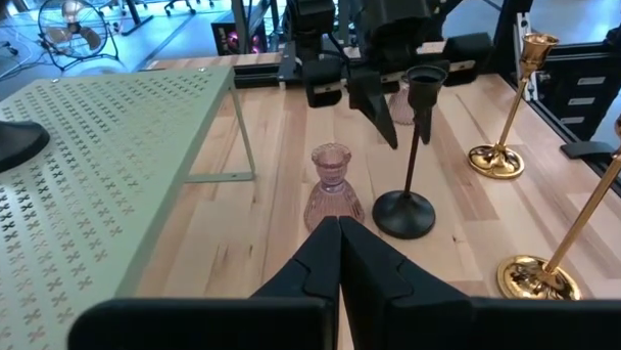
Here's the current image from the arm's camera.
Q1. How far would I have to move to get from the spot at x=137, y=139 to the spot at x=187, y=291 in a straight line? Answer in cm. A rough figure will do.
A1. 16 centimeters.

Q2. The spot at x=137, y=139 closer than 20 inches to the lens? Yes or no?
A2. Yes.

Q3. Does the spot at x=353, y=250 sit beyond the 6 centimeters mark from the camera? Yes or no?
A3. Yes.

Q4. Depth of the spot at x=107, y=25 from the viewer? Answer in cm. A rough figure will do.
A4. 365 centimeters.

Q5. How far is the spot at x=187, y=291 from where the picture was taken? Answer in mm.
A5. 333 millimeters.

